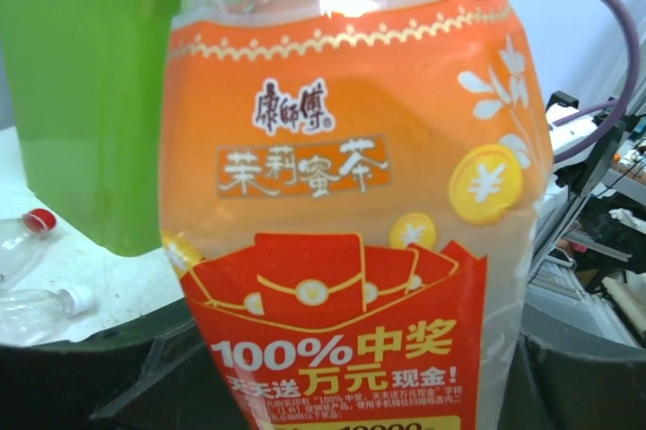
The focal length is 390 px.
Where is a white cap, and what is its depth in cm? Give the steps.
Pixel: (77, 297)
Edge pixels: (73, 285), (82, 313)
Span in pixels = sqrt((82 - 73)^2 + (313 - 285)^2) = 29 px
True span ≈ 3.4 cm
Distance from the camera = focal length * true span / span in pixels = 390 * 3.4 / 29 = 45.7 cm
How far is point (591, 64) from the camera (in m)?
0.681
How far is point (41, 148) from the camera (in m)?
0.519
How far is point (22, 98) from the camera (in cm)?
49.5
